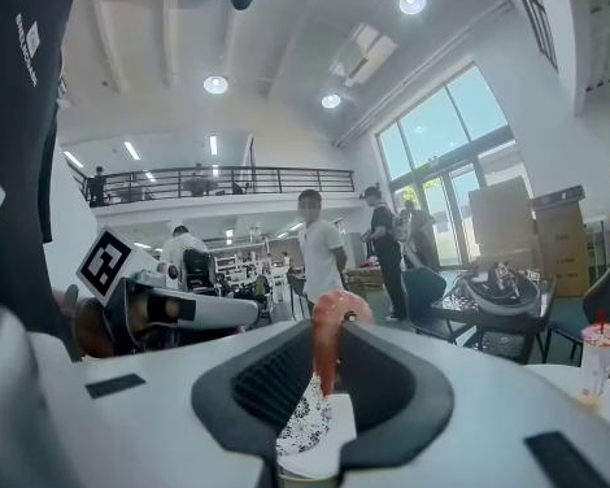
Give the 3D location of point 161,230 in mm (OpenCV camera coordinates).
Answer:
(-3683, -284, 4518)

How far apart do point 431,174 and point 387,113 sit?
2.141 meters

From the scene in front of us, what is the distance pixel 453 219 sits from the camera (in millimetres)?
3715

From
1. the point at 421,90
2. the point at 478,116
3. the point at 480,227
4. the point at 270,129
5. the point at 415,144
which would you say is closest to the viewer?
the point at 480,227

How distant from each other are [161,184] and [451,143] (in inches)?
275.83

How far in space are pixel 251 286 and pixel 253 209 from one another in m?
1.920

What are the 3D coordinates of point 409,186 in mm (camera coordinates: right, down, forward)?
(2832, -1560, 4697)

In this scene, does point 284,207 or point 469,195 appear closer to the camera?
point 469,195

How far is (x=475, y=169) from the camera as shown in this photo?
2.968m

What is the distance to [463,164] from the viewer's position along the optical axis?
318.1 cm

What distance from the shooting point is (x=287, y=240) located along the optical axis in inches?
245.12

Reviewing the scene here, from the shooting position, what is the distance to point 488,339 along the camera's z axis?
0.874 meters

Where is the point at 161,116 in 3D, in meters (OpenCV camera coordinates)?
(-3.891, -3.218, 3.993)

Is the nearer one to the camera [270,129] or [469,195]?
[469,195]

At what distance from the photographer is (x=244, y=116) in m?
4.846

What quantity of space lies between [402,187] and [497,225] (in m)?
3.463

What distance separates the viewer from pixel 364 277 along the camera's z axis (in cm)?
469.0

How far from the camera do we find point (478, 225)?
1.990 m

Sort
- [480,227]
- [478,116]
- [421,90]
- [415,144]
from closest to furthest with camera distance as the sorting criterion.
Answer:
[480,227], [478,116], [421,90], [415,144]

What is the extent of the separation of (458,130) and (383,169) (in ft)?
7.935

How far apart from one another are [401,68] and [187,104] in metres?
5.560

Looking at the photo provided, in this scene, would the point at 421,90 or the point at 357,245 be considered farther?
the point at 357,245

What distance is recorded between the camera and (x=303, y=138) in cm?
560.2
